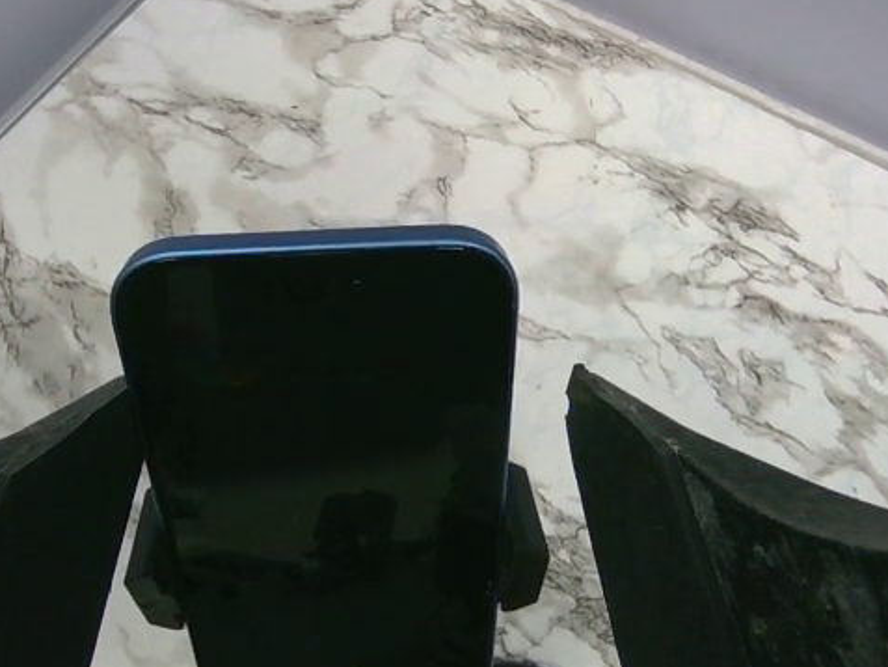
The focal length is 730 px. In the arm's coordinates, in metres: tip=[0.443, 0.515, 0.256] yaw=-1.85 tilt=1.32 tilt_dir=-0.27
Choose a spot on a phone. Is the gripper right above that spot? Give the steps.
Phone: at (319, 375)
Spot straight below the gripper: (354, 393)
Offset right in the picture: about -0.005 m
Offset up in the picture: about -0.003 m
Picture right, in the arm's axes = (cos(yaw), sin(yaw)) = (cos(-1.85), sin(-1.85)) = (-0.276, -0.961)
Picture up, in the arm's axes = (-sin(yaw), cos(yaw)) = (0.961, -0.276)
Move = offset right * picture right + offset up * picture up = -0.005 * (-0.276, -0.961) + (-0.003) * (0.961, -0.276) = (-0.002, 0.006) m
Goal = tip + move = (0.443, 0.515) + (-0.002, 0.006) = (0.441, 0.521) m
Length of the move = sqrt((-0.002)^2 + 0.006^2) = 0.006 m
Lined up (within 0.02 m)? 0.006 < 0.02, so yes
